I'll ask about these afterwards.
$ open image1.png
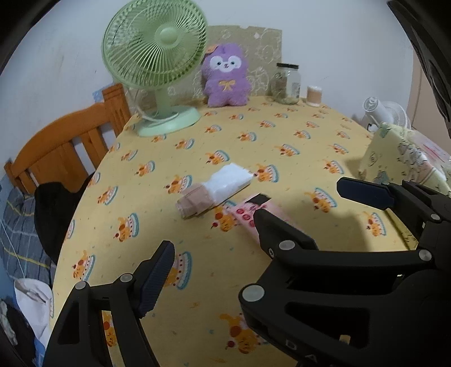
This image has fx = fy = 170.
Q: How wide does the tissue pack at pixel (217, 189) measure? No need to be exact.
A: From the image, the width of the tissue pack at pixel (217, 189) is estimated at 3 centimeters.
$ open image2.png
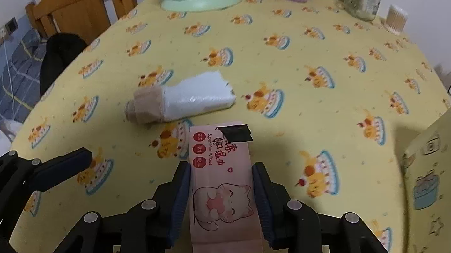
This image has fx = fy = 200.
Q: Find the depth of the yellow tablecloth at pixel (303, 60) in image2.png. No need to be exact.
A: From where the picture was taken, the yellow tablecloth at pixel (303, 60) in image2.png is about 22 centimeters away.
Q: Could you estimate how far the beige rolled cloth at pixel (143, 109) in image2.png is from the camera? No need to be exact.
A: The depth of the beige rolled cloth at pixel (143, 109) in image2.png is 15 centimeters.
